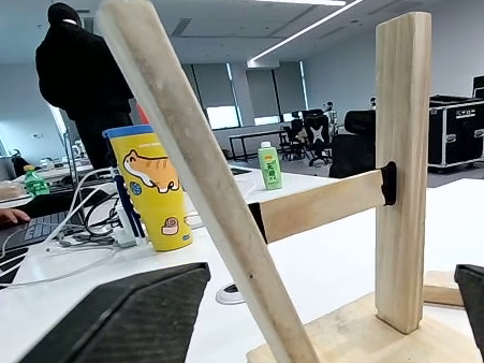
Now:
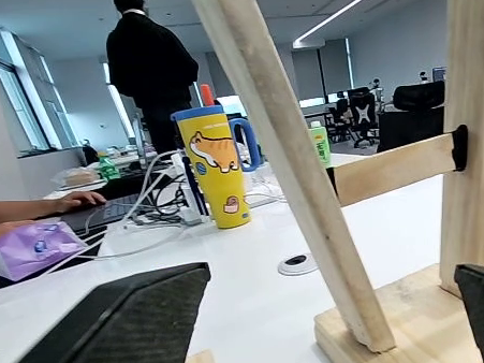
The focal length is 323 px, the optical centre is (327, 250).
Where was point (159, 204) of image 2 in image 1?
[90, 224]
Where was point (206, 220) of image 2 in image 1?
[141, 242]
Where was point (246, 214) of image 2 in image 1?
[187, 236]
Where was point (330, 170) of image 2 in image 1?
[253, 206]
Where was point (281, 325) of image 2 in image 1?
[214, 362]
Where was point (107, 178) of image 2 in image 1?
[34, 194]
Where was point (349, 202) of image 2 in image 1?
[277, 238]
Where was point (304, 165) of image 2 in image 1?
[222, 202]
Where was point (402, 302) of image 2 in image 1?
[339, 334]
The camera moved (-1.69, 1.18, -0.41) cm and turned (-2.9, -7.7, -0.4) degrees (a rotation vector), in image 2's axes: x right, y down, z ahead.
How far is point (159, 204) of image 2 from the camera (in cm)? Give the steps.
Same point in image 1: (90, 224)
Lens distortion: small
Corrected for the turn = (90, 224) rotated by (2.9, 7.7, 0.4) degrees = (150, 209)
Disparity in x = 150 − 159 = -9 px, too small to triangulate
Depth by eye ≈ 88.4 cm
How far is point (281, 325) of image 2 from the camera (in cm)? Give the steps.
Same point in image 1: (214, 362)
Lens distortion: small
Corrected for the turn = (214, 362) rotated by (2.9, 7.7, 0.4) degrees = (261, 340)
Disparity in x = 261 − 281 = -20 px
Pixels from centre = 261 − 327 = -66 px
Depth = (focal length × move right − pixels from centre × move ahead) ÷ disparity = (323 × (-1.69) − (-66) × (-0.41)) ÷ (-20) = (-545.87 − 27.06) ÷ (-20) = -572.93 ÷ (-20) = 28.6 cm
